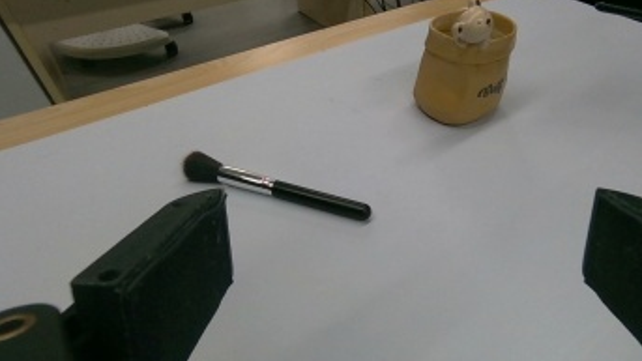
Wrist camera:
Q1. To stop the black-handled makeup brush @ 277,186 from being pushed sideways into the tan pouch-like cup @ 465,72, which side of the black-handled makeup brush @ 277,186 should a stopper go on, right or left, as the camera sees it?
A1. right

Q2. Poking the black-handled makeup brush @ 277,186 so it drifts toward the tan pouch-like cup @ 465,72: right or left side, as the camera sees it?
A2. left

